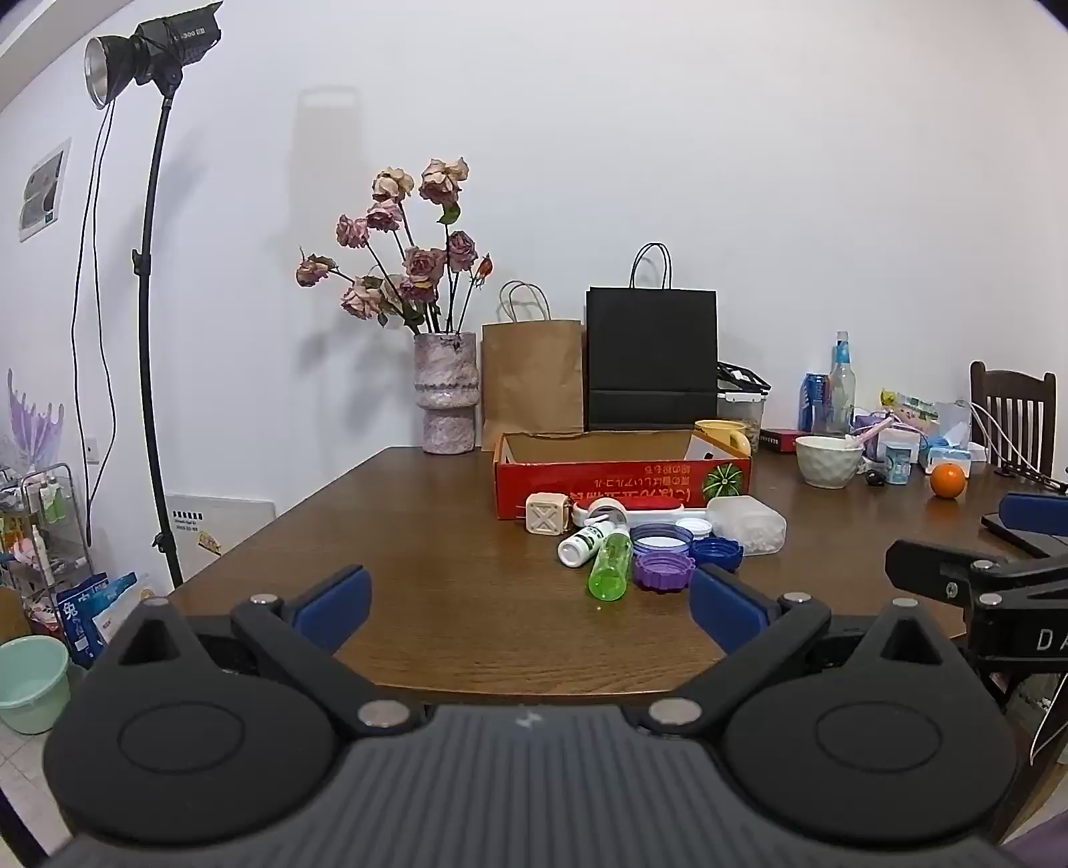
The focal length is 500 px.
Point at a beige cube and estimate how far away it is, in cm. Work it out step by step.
Pixel: (548, 513)
Opposite edges: (525, 512), (570, 516)
Size in pixels = sqrt((570 - 525)**2 + (516 - 512)**2) = 45 px
Actual size ~ 5.0 cm
Distance = focal length * actual size / size in pixels = 500 * 5.0 / 45 = 55.6 cm
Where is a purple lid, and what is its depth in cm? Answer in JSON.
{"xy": [663, 571], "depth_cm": 40.5}
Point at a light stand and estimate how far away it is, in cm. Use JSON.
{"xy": [145, 320], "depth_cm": 73.2}
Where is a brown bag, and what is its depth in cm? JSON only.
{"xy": [531, 376], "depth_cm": 98.0}
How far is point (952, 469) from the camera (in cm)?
57.5
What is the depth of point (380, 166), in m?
0.973
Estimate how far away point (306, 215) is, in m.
1.002
